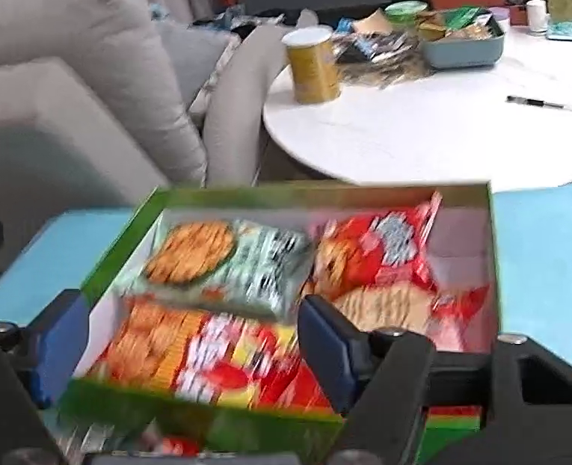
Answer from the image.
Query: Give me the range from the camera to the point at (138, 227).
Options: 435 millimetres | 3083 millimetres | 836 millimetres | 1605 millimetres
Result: 435 millimetres
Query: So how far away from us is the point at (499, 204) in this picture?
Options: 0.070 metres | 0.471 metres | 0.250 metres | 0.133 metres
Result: 0.471 metres
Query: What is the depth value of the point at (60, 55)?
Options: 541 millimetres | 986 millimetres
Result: 541 millimetres
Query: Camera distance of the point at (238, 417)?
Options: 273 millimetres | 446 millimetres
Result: 273 millimetres
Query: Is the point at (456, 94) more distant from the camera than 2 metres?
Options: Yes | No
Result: No
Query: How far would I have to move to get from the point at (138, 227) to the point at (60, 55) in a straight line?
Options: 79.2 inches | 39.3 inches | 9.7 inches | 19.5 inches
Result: 9.7 inches
